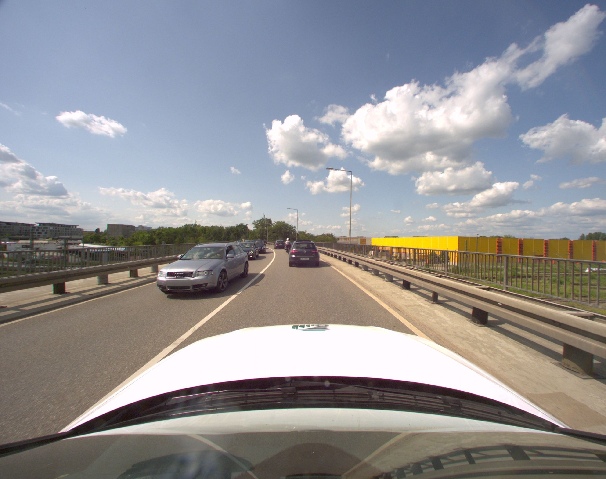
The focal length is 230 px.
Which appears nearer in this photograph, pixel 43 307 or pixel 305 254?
pixel 43 307

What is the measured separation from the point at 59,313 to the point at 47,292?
2361 millimetres

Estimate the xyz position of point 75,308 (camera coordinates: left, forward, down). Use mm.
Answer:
(5445, 5317, 1631)

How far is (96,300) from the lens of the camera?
6.00 metres

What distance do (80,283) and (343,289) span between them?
8.76 meters

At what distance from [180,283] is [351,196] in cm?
1996

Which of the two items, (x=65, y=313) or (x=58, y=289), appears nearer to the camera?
(x=65, y=313)

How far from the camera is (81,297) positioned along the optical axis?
20.0 ft

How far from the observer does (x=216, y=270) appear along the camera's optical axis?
649cm

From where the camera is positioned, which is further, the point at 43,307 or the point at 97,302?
the point at 97,302

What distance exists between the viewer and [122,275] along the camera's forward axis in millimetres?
9349

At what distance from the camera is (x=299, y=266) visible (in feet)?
42.7

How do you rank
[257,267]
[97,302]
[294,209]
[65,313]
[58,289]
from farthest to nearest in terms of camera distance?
[294,209]
[257,267]
[58,289]
[97,302]
[65,313]

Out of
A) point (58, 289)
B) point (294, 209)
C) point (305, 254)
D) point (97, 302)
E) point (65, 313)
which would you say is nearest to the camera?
point (65, 313)

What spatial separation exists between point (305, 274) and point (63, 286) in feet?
25.1

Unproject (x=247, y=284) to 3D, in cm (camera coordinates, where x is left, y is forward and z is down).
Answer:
(208, 796, 160)

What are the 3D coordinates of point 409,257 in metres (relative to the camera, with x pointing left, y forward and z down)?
(-5.26, 11.67, 0.97)

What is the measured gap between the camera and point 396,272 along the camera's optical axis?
6.48m

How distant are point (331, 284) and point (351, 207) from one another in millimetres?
16928

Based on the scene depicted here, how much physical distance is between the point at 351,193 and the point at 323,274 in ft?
50.3

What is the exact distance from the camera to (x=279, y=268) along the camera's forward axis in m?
12.3

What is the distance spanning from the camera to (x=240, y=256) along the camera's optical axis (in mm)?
8818

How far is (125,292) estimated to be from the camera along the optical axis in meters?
7.11
